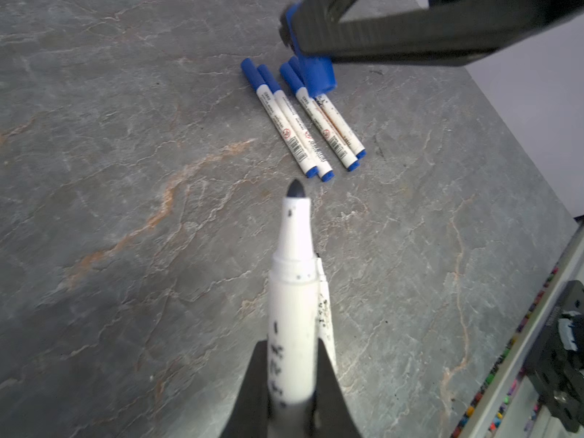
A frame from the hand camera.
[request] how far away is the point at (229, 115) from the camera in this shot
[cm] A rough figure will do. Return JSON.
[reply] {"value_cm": 24}
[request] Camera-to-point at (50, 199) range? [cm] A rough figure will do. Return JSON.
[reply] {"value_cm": 16}
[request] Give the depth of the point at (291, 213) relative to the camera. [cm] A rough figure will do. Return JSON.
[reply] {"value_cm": 6}
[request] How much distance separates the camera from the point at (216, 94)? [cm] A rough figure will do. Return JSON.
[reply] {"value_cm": 24}
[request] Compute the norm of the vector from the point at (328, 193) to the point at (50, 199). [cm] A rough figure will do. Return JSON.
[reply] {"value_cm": 22}
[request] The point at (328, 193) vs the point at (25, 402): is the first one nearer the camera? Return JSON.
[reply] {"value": false}
